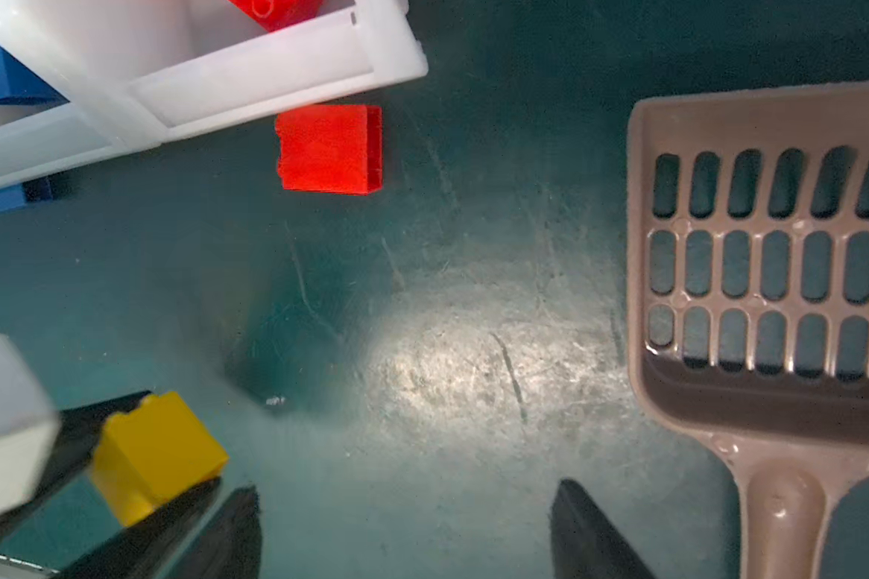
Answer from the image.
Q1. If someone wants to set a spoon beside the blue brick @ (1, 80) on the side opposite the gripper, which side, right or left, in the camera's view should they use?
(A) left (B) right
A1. A

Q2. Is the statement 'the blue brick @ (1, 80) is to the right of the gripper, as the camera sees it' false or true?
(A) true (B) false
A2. B

